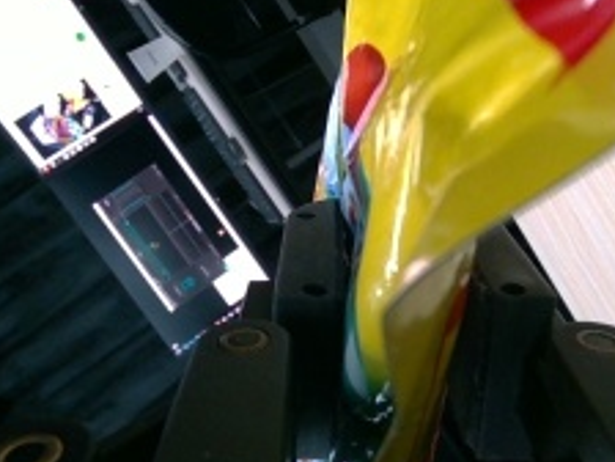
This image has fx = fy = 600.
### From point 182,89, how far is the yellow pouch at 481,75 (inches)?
68.5

